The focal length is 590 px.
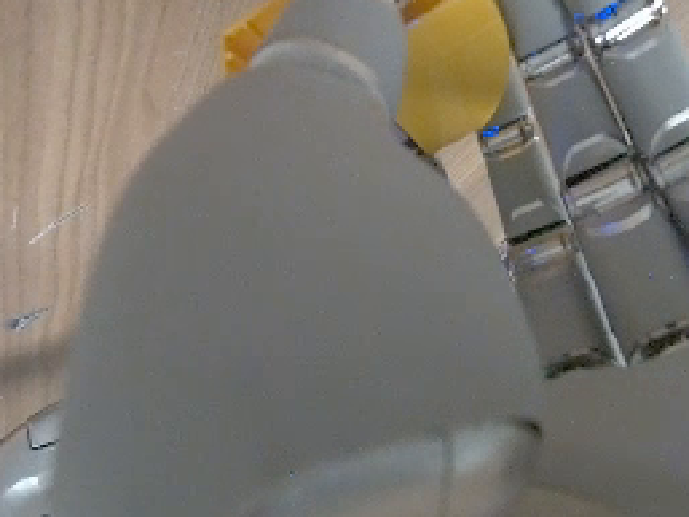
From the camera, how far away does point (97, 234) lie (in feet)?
1.139

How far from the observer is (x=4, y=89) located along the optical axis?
23.8cm

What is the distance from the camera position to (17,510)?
39.1 cm

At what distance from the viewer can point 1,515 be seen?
390 mm

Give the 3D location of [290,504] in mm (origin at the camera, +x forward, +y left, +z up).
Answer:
(53, 4, -19)

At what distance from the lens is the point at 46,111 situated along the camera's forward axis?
255mm

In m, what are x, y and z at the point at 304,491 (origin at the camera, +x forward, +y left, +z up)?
(0.052, 0.003, -0.018)

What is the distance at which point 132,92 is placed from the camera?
262 millimetres

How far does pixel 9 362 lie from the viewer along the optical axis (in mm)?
447

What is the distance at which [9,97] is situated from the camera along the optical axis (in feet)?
0.794

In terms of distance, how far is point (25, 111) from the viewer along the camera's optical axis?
0.251m
